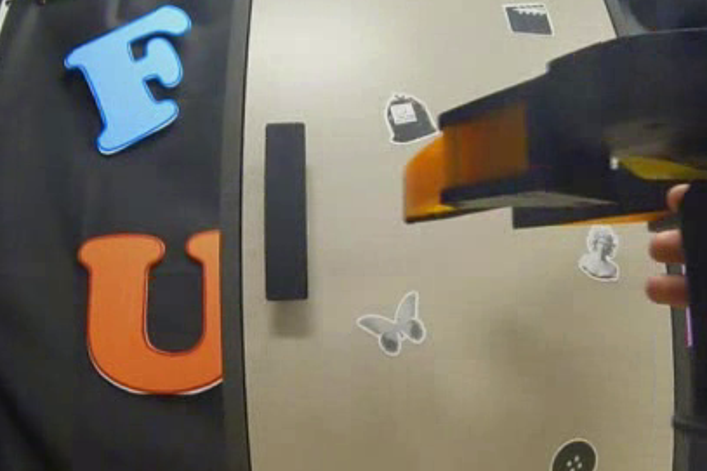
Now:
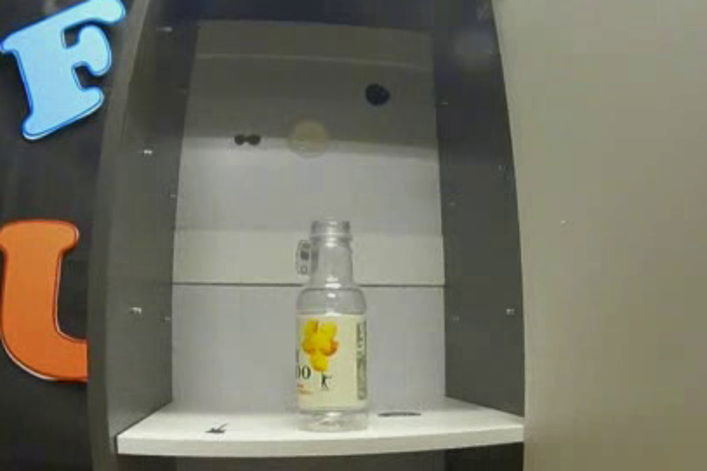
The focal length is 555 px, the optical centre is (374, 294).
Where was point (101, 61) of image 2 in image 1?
[172, 73]
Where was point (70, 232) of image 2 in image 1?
[155, 245]
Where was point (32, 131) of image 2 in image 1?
[107, 145]
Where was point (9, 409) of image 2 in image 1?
[102, 426]
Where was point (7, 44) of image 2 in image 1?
[72, 59]
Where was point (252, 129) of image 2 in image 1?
hidden
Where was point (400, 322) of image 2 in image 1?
hidden
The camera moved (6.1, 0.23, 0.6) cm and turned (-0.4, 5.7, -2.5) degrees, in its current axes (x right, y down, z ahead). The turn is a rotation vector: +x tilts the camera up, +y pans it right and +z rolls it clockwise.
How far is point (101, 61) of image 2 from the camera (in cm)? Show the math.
Match in image 1: (172, 73)
Lens distortion: too large to triangulate
Depth ≈ 80.4 cm
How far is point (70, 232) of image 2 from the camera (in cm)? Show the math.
Match in image 1: (155, 245)
Lens distortion: too large to triangulate
Depth ≈ 74.0 cm
